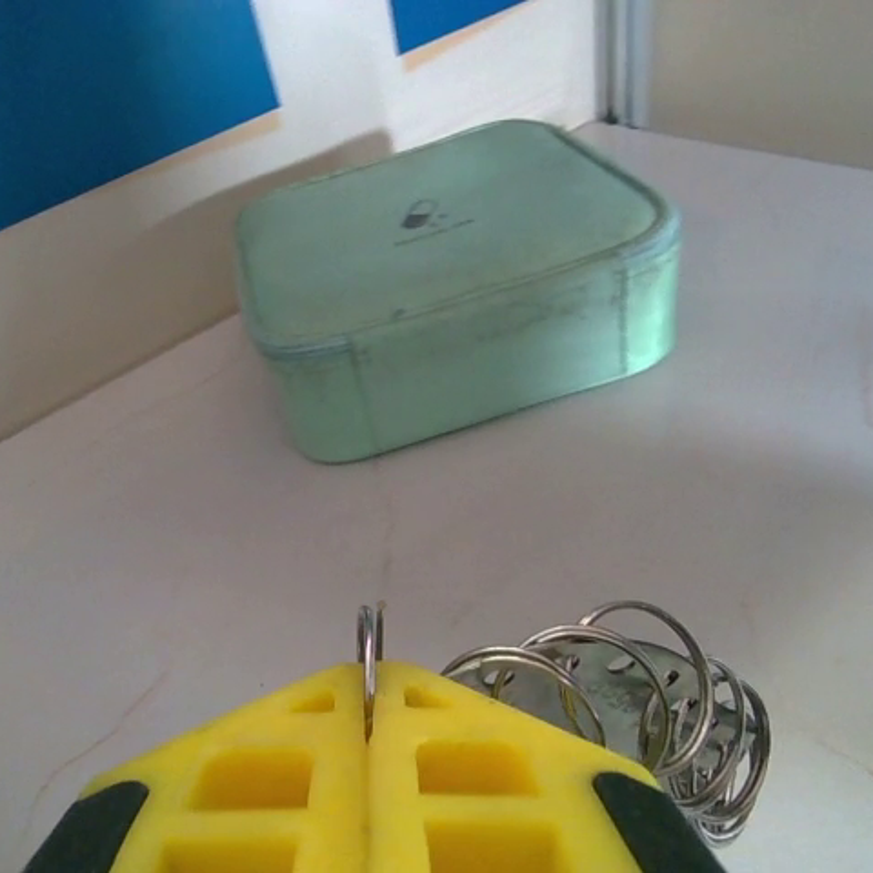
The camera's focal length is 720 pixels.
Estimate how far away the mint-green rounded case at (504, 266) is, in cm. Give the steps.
True size ≈ 24.3 cm
Edges: (258, 344), (676, 213)
Size in pixels = √((676 − 258)² + (344 − 213)²) = 438 px
Depth = focal length × true size ÷ size in pixels = 720 × 24.3 ÷ 438 = 39.9 cm
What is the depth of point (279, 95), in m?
0.585
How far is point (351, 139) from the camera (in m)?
0.642
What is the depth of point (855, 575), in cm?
30.8
